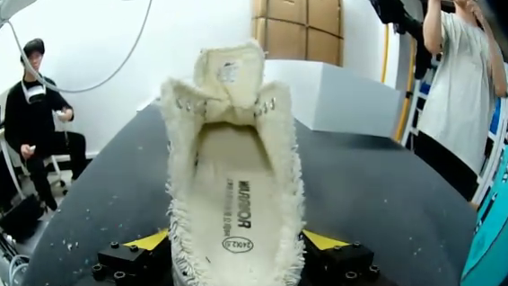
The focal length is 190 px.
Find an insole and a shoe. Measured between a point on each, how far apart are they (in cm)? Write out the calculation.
Insole: at (233, 203), depth ≈ 13.0 cm
Shoe: at (235, 183), depth ≈ 14.5 cm
Gap across the image ≈ 1.3 cm
Depth gap = 14.5 - 13.0 = 1.5 cm
Distance = sqrt(gap across the image^2 + depth gap^2) = sqrt(1.3^2 + 1.5^2) = 2.0 cm
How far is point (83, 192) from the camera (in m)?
0.158
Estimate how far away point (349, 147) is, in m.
0.303
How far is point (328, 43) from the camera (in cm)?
120.9
